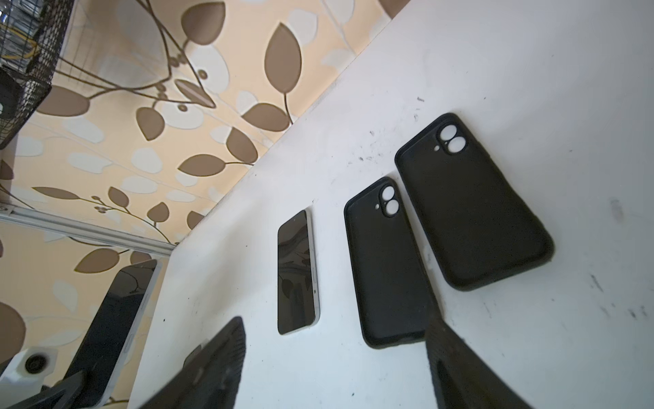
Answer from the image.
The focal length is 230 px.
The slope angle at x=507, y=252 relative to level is 2°.
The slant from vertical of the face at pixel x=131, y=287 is 50°.
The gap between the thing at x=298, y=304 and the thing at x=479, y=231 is 13.7 centimetres.
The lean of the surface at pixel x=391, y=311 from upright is 88°.
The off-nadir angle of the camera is 51°.
